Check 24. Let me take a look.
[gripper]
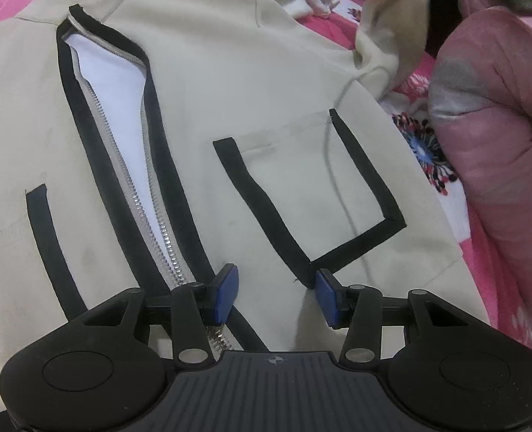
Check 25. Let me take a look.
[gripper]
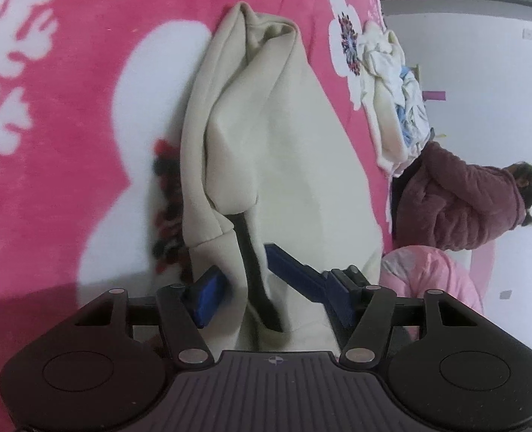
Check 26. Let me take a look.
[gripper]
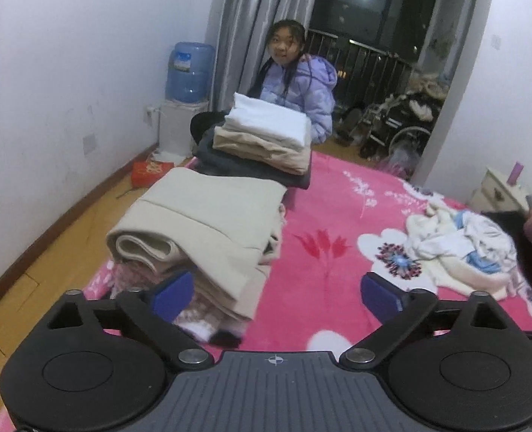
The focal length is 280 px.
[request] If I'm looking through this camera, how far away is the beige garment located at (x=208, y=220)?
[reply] Depth: 39.6 centimetres.
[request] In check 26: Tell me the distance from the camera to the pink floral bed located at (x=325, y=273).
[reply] Close to 53.7 centimetres.
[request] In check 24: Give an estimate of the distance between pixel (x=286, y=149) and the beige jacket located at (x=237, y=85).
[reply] ~7.3 centimetres
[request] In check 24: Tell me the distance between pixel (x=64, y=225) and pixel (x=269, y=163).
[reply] That's roughly 14.9 centimetres.
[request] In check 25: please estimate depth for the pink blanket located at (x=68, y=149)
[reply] It's roughly 10.0 centimetres from the lens.
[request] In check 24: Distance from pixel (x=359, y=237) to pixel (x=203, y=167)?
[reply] About 12.1 centimetres apart.
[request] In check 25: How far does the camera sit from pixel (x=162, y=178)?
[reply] That's 14.8 centimetres.
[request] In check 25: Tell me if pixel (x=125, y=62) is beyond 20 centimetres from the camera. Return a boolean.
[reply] False
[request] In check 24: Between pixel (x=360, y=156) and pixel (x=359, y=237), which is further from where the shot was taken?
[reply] Pixel (x=360, y=156) is the more distant one.
